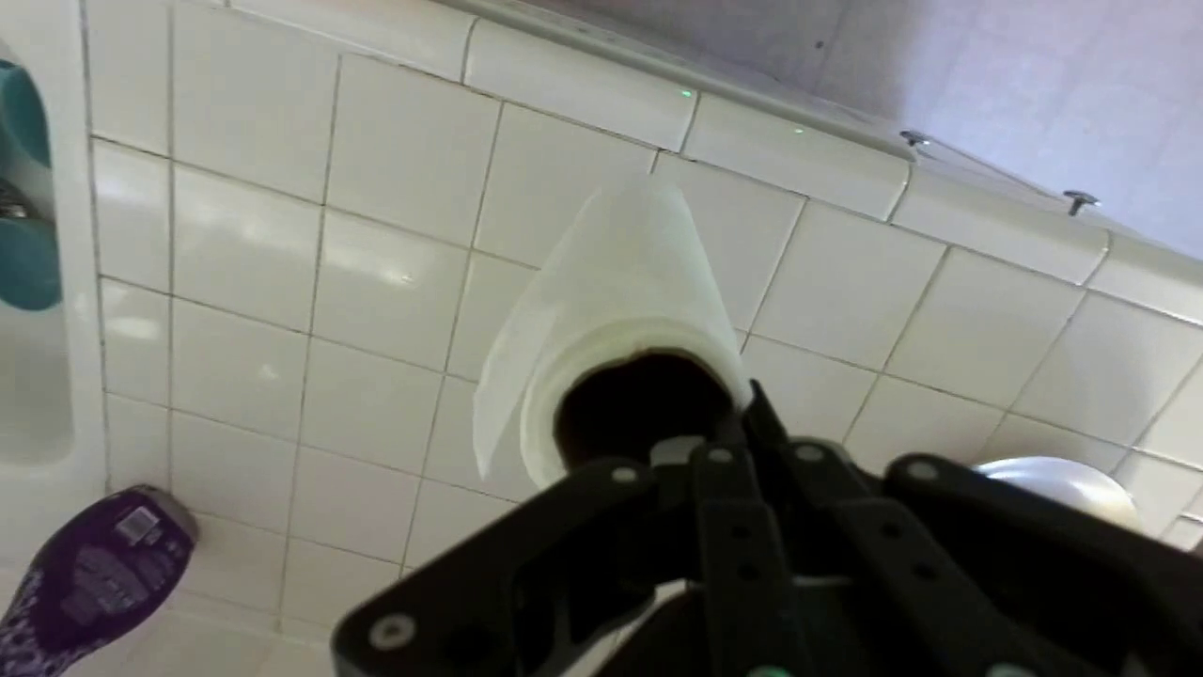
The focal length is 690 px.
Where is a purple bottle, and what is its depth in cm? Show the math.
Pixel: (108, 574)
Edge pixels: (49, 538), (126, 632)
Apparent size = √((126 − 49)² + (632 − 538)²) = 122 px
Real size ≈ 9.9 cm
Depth = focal length × real size / apparent size = 690 × 9.9 / 122 = 56.0 cm
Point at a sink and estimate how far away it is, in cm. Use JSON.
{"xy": [87, 395], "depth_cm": 60.5}
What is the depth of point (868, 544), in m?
0.094
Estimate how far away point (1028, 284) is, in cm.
50.6
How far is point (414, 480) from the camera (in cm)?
62.8
